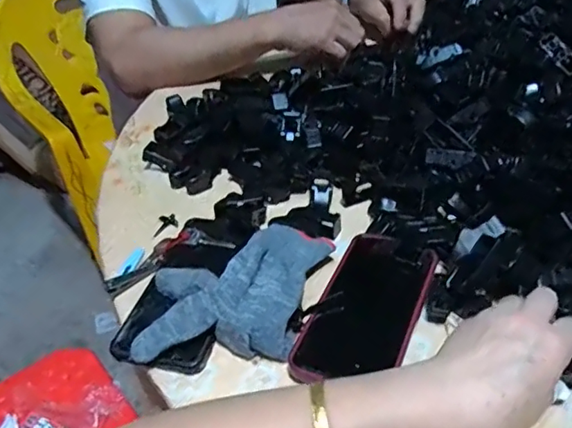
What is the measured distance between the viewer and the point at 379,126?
547 mm

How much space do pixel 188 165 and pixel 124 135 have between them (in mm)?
166

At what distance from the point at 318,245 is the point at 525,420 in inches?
9.04

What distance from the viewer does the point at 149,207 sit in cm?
55.5

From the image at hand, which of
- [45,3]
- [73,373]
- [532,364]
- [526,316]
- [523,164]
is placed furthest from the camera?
[45,3]

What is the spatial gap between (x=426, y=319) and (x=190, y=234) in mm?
229

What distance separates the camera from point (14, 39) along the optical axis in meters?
1.43

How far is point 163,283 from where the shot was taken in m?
0.44

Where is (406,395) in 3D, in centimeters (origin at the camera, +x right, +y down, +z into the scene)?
(6.7, 10.2, 29.3)

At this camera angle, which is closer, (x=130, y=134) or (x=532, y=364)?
(x=532, y=364)

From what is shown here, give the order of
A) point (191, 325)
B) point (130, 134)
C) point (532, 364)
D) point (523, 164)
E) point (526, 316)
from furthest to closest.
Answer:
1. point (130, 134)
2. point (523, 164)
3. point (191, 325)
4. point (526, 316)
5. point (532, 364)

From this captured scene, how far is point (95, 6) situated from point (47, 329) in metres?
1.08

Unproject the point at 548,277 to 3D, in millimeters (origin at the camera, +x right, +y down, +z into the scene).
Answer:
(198, 48, 395)

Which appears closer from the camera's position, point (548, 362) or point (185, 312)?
point (548, 362)

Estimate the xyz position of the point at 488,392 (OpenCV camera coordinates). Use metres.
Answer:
(0.111, 0.098, 0.286)

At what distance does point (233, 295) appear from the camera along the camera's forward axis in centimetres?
40.6

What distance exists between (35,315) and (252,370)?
1.43m

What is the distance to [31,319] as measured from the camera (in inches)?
63.38

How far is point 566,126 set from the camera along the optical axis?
478 mm

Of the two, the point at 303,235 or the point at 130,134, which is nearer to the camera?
the point at 303,235

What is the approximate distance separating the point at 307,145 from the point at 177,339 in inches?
10.35

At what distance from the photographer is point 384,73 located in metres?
0.58

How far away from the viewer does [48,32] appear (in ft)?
4.89
